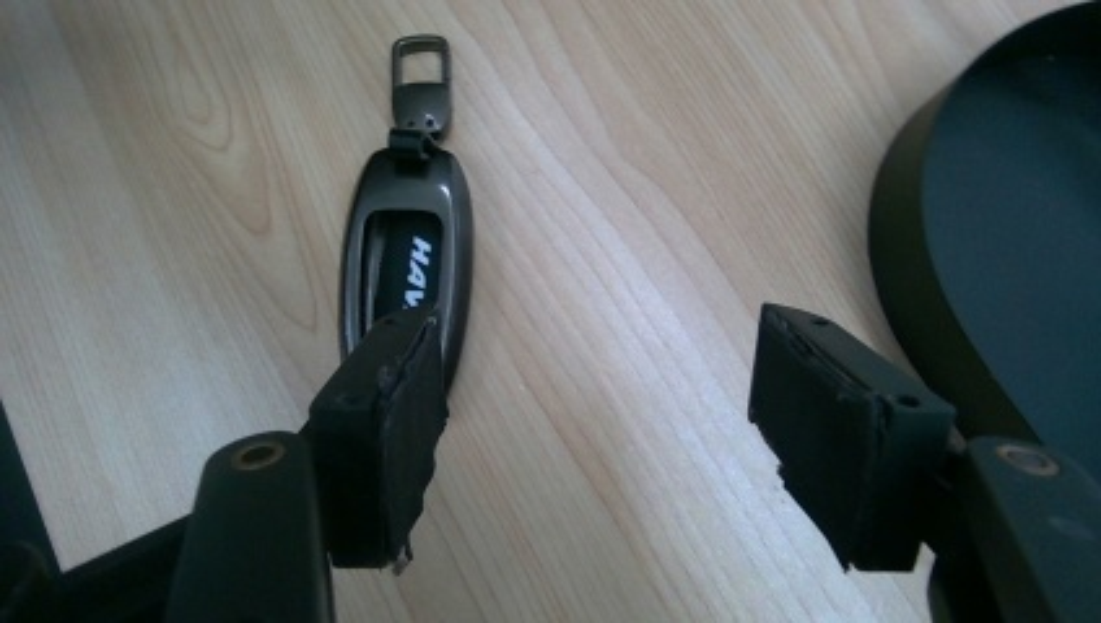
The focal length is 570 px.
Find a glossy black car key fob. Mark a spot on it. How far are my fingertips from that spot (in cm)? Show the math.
Where the fingertips would meet: pixel (594, 344), depth ≈ 11.2 cm
Glossy black car key fob: pixel (406, 268), depth ≈ 17.8 cm
Forward = object depth − fingertip depth = 17.8 − 11.2 = 6.6 cm
Right of the fingertips ≈ -5.4 cm
Down from the fingertips ≈ -2.0 cm
Straight-line distance = √(forward² + right² + down²) = √(6.6² + (-5.4)² + (-2.0)²) = 8.8 cm
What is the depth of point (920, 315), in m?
0.171
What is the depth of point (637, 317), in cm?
18.8
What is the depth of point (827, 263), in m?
0.192
